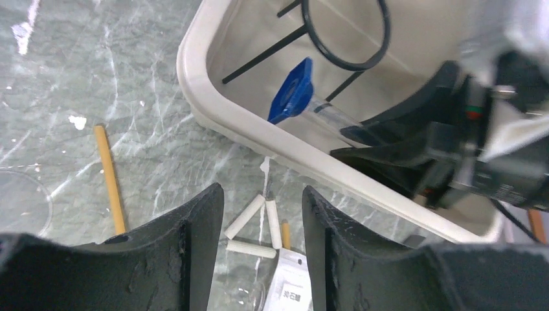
Looking at this photo, what's the depth of the white triangle located at <257, 223>? Measure in cm. Leave out the unit. 30.1
Looking at this photo, what's the depth of the white packet located at <291, 285>? Measure in cm. Leave out the unit. 29.6
The surface at <182, 135> — depth? Measure in cm. Leave out the unit. 27.3
please estimate depth for the surface at <452, 126>
Measure in cm. Leave out the unit. 16.0
The surface at <201, 197> or the surface at <157, 231>: which one is nearer the camera? surface at <157, 231>
Determine whether the surface at <169, 243> is positioned at a distance of less than 5 cm from the camera. (yes/no) No
What's the depth to the surface at <485, 157>? Measure in cm. Leave out the unit. 15.4
I want to know how far the surface at <354, 227> is from the camera. Measure in cm. Leave out the unit. 9.0
